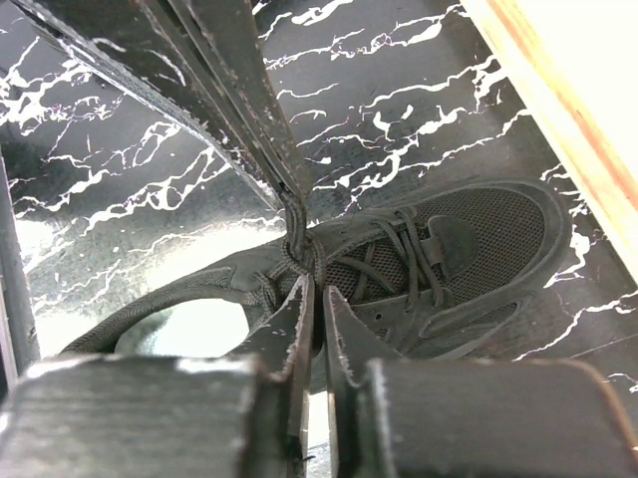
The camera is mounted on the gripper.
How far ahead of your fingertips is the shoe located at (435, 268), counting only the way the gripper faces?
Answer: 3.0 cm.
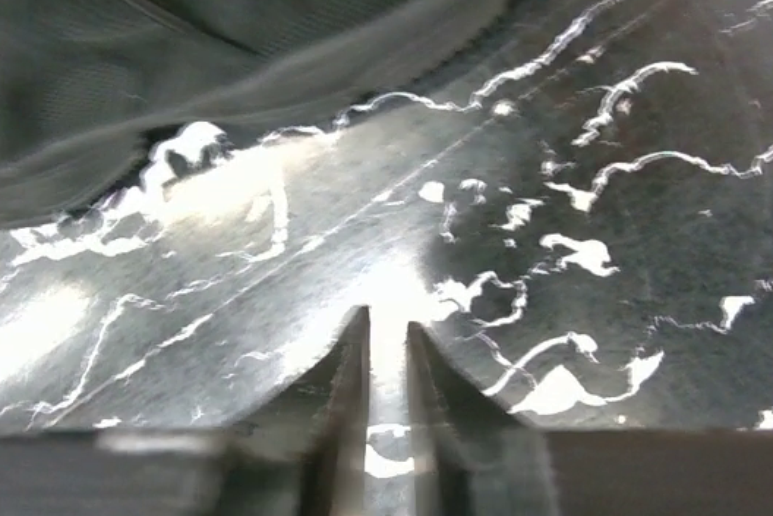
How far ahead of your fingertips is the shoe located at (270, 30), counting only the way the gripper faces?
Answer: 6.8 cm.
